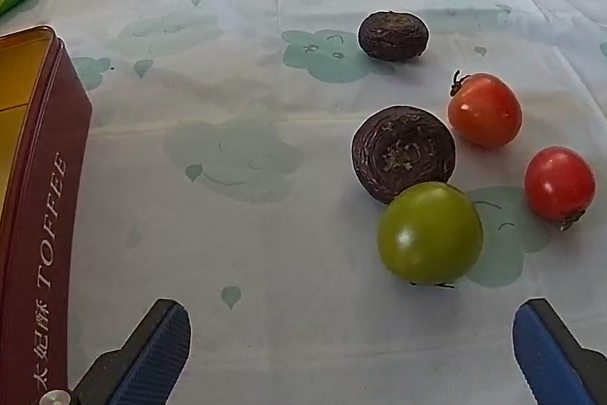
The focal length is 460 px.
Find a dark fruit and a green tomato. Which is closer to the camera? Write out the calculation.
Dark fruit: pixel (403, 146), depth ≈ 17.4 cm
Green tomato: pixel (428, 233), depth ≈ 14.6 cm
Compare the depths: 14.6 < 17.4
Closer: green tomato
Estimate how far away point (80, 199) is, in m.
0.180
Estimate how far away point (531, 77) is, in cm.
24.2
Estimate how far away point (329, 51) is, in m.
0.241
